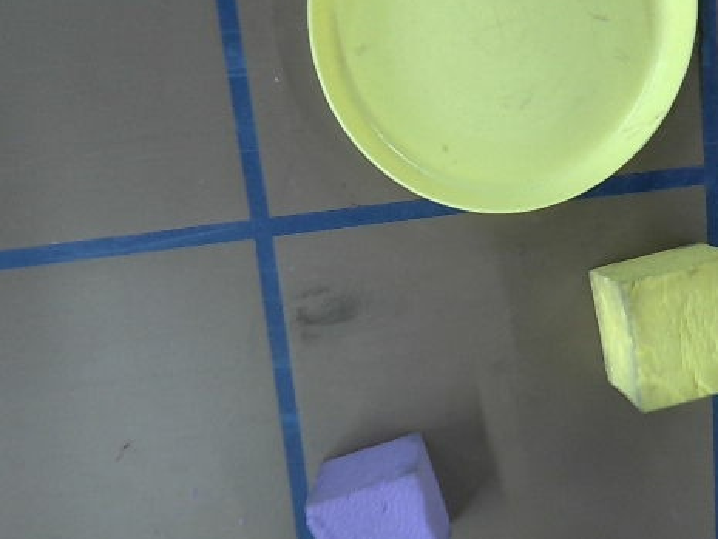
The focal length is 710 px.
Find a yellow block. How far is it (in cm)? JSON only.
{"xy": [677, 325], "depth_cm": 32.3}
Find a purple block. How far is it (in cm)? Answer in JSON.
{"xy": [377, 522], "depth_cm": 33.7}
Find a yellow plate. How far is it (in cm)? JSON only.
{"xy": [504, 61], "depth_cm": 35.5}
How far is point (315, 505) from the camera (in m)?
0.34
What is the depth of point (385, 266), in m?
0.38
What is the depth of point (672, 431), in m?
0.40
